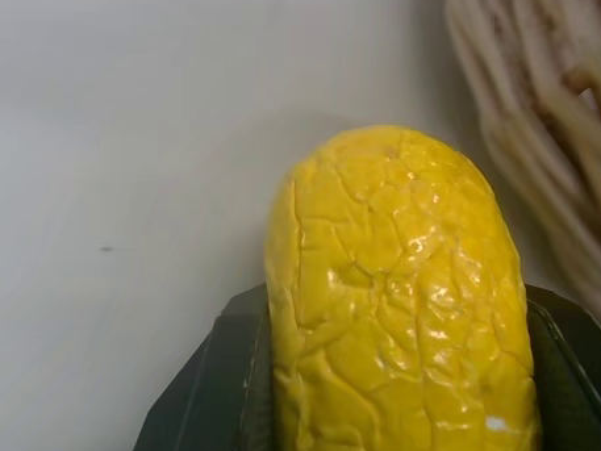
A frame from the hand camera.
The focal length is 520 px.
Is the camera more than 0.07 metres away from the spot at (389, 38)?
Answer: yes
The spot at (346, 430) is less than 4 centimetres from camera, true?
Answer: no
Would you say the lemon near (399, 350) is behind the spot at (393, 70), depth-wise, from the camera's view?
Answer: no
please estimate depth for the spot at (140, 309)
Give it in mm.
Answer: 98 millimetres
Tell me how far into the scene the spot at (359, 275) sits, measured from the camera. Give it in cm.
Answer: 7 centimetres
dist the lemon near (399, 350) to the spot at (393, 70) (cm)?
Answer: 9 centimetres
